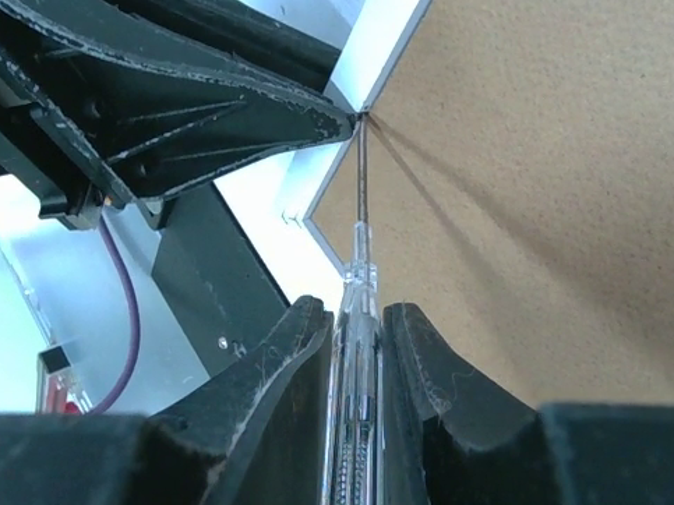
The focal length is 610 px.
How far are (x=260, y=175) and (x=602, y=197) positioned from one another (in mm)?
185

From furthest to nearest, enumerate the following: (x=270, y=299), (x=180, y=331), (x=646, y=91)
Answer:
(x=180, y=331)
(x=270, y=299)
(x=646, y=91)

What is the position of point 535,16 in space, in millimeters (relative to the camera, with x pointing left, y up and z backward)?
(-50, 59, -147)

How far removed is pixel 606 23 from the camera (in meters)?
0.134

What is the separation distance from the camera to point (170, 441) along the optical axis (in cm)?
3.6

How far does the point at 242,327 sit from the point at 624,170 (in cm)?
26.5

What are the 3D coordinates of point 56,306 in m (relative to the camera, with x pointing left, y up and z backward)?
(0.320, -0.061, -0.710)

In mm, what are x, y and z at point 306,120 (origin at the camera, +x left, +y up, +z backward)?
(10, 44, -200)

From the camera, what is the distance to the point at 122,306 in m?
0.527

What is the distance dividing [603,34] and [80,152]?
15.3cm

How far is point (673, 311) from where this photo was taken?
145 millimetres

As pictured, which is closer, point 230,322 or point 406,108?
point 406,108

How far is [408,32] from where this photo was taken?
0.585 ft

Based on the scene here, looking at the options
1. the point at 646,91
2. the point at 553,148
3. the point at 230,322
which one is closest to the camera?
the point at 646,91

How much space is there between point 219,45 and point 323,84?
0.037 metres

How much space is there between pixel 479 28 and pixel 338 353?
0.095 metres

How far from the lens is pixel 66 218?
201mm

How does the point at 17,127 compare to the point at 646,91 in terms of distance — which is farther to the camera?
the point at 17,127

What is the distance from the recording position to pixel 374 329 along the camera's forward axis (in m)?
0.141

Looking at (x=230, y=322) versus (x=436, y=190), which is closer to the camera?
(x=436, y=190)

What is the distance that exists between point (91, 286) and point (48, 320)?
23.5 cm

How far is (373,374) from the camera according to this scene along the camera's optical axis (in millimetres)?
130

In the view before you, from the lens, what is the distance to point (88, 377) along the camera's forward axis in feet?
2.308
